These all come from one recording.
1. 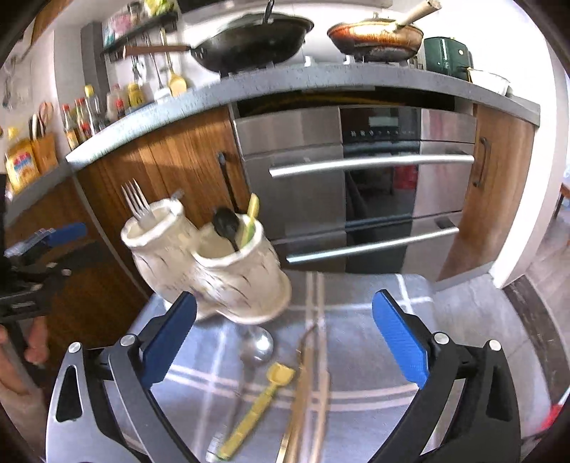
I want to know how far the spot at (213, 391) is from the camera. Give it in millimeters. It's roughly 196 millimeters from the lens.
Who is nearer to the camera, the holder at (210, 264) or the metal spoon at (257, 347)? Looks like the holder.
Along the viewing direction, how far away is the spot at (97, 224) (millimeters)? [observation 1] Somewhere near 470 millimeters.
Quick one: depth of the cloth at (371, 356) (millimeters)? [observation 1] Approximately 204 millimeters.
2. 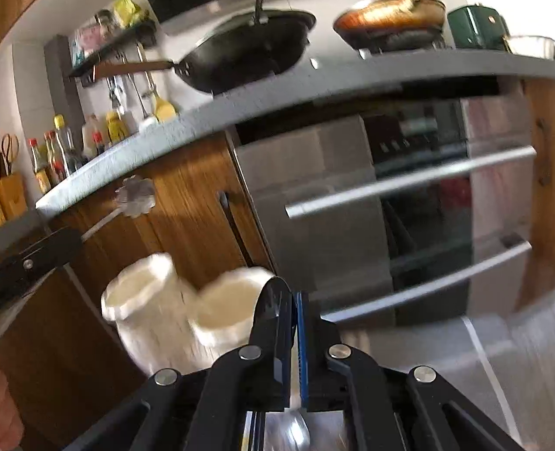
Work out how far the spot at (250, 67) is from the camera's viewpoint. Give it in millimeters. Looks like 520 millimeters.
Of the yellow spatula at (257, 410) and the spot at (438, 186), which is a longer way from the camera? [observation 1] The spot at (438, 186) is more distant.
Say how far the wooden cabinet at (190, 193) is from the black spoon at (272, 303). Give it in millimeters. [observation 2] Best guess: 346 millimeters.
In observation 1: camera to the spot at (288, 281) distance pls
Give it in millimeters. Maybe 288 millimeters.
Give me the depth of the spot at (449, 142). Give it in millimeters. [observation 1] 380 millimeters, roughly.
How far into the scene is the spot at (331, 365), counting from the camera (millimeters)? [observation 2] Maybe 69 millimeters.
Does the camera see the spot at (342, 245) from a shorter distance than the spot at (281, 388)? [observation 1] no
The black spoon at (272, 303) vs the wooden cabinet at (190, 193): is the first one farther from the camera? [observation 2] no
